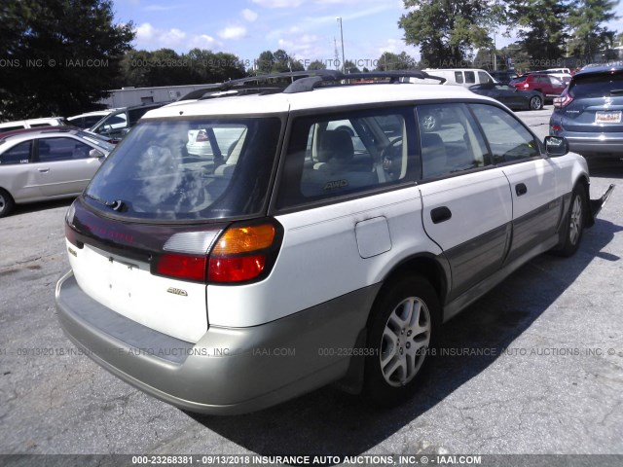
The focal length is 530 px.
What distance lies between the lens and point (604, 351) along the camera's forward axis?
11.5 feet

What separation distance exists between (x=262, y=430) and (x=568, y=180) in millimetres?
3563

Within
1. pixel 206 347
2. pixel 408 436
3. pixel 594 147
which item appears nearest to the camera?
pixel 206 347

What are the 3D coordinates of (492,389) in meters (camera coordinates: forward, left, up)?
(3.15, -1.07, -0.93)

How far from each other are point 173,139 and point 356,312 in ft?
4.43

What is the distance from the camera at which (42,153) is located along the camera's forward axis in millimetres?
9773

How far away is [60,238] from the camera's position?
7.34 m

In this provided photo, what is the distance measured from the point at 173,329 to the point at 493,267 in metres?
2.33

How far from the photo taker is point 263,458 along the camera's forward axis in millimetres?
2676

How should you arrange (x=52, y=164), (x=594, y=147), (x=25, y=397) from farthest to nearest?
(x=52, y=164) > (x=594, y=147) > (x=25, y=397)

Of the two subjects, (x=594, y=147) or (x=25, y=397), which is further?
(x=594, y=147)

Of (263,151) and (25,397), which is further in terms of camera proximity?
(25,397)

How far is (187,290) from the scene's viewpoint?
2.34m

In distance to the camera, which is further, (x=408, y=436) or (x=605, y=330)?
(x=605, y=330)

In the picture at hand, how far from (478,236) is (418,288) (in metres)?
0.75

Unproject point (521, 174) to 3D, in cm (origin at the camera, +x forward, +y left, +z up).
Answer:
(403, -160, 45)

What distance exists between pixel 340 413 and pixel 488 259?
151 centimetres

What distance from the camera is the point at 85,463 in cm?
269

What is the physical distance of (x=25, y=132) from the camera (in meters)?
9.99

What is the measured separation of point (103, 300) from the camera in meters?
2.88

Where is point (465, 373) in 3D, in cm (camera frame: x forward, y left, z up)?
(334, -97, -88)

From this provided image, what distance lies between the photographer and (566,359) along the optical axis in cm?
344

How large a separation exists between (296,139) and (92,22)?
27.9 metres
